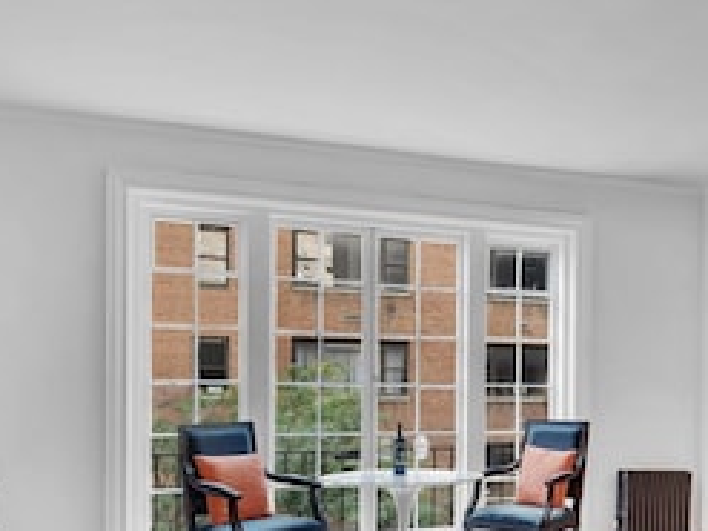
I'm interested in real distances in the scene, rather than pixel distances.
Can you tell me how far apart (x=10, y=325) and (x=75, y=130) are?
40.6 inches

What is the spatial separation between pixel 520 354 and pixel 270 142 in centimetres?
191

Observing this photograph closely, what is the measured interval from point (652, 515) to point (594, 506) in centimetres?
37

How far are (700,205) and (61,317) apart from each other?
3882 millimetres

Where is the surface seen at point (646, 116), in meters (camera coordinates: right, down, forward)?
(1.46, -0.75, 4.37)

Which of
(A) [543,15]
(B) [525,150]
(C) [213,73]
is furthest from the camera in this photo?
(B) [525,150]

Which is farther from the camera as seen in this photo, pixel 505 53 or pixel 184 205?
pixel 184 205

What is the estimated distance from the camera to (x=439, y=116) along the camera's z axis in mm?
4577

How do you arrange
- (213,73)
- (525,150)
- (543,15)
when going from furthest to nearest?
(525,150) → (213,73) → (543,15)

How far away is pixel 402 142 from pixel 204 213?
116 cm

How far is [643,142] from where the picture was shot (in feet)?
15.7

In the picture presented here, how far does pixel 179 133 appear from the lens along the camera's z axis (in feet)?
16.9

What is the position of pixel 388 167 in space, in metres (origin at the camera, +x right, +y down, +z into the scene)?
(0.23, -0.55, 5.33)

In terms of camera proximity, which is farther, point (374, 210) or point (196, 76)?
point (374, 210)

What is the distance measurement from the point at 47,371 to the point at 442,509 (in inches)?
89.4

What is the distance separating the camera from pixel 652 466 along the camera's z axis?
17.8 feet

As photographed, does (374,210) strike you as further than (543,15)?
Yes

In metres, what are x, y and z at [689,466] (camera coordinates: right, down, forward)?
(2.22, 1.32, 5.48)

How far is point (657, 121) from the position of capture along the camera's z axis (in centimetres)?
444

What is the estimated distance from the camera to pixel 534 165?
540 centimetres

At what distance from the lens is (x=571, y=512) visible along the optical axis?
4.58 m

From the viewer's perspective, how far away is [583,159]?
205 inches

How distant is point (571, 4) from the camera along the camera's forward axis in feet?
10.6
